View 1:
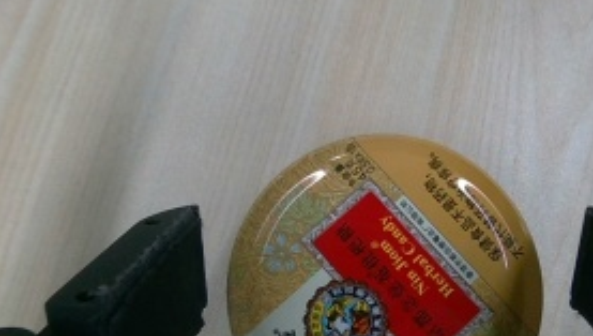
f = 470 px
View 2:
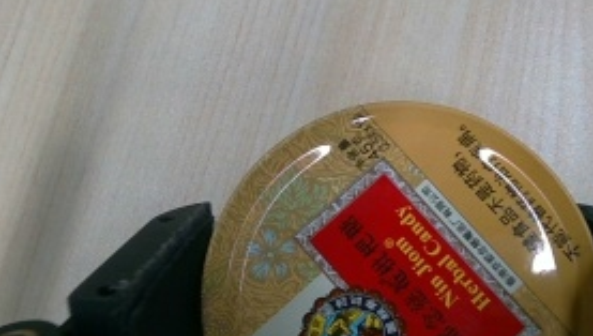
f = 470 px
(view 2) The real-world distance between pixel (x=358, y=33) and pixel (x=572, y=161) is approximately 6 centimetres.
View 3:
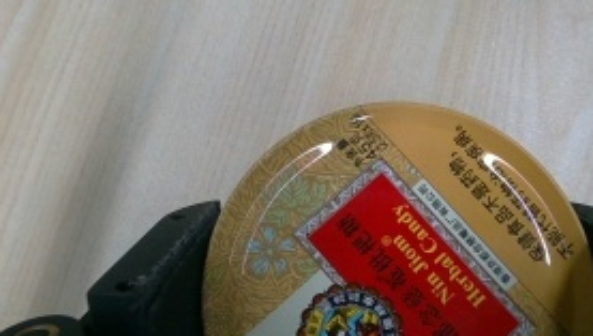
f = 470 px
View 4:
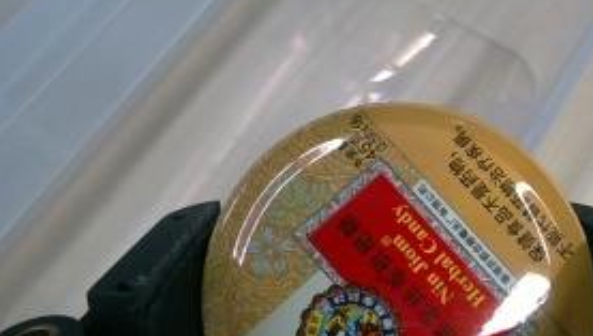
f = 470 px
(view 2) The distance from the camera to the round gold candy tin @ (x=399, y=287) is 8 centimetres.
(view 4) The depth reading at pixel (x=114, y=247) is 27 centimetres.
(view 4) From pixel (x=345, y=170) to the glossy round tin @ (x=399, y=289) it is 2 centimetres.
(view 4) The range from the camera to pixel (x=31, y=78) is 31 centimetres.
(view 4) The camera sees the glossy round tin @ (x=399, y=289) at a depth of 8 centimetres.
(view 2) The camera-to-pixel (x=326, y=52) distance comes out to 11 centimetres.
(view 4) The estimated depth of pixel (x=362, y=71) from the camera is 28 centimetres.
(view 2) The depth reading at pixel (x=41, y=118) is 12 centimetres.
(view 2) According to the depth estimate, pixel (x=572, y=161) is 10 centimetres from the camera.
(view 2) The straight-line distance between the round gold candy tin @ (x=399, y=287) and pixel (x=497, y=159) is 3 centimetres.
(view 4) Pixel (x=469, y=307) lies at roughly 7 centimetres from the camera.
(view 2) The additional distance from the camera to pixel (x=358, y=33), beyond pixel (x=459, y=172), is 4 centimetres.
